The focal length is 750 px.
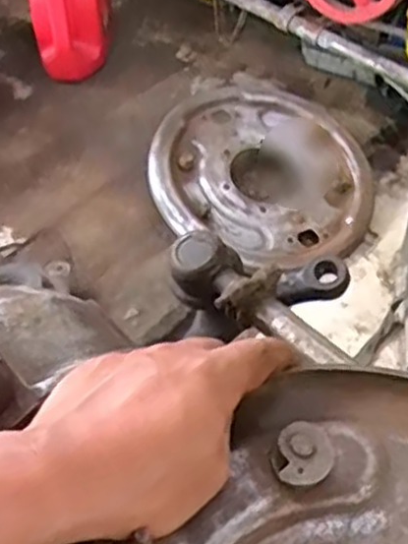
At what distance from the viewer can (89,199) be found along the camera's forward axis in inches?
39.19

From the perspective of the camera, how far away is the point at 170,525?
325mm

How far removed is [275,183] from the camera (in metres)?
0.984

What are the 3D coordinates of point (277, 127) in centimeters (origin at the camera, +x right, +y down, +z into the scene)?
(10.0, -19.6, 100.6)

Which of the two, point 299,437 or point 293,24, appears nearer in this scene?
point 299,437

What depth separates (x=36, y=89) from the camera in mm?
1129

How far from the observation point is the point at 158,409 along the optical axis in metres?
0.319

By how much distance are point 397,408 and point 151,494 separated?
0.472ft

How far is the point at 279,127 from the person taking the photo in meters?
1.006

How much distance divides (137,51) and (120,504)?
982 millimetres

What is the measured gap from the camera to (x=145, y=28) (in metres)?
1.253

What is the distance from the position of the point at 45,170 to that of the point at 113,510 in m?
0.787

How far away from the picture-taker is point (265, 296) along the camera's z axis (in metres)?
0.464

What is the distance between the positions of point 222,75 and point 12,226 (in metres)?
0.419

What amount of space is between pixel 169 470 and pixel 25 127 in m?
0.849

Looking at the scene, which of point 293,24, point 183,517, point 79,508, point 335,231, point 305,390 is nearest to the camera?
point 79,508

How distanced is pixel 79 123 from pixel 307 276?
66.9 cm

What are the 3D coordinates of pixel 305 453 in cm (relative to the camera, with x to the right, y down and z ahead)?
(4.5, 7.9, 34.1)

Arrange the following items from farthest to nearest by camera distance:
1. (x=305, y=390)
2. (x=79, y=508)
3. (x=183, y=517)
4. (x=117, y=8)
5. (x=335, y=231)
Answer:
(x=117, y=8) > (x=335, y=231) > (x=305, y=390) > (x=183, y=517) > (x=79, y=508)

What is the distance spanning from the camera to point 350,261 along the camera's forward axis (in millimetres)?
933

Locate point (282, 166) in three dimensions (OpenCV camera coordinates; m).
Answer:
(0.105, -0.140, 0.993)

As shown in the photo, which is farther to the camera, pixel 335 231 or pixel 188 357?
pixel 335 231
